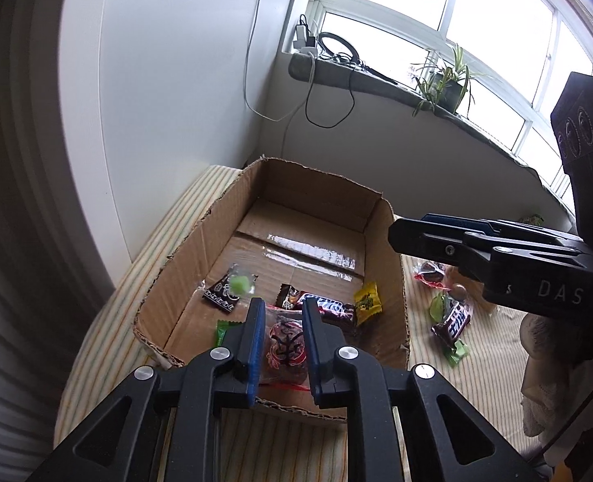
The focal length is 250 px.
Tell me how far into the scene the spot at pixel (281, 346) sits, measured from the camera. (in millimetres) ~155 mm
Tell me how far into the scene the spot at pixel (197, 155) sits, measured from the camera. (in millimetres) ~329 mm
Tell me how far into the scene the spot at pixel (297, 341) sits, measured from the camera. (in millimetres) ~157 mm
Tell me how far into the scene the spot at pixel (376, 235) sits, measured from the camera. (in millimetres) ~291 mm
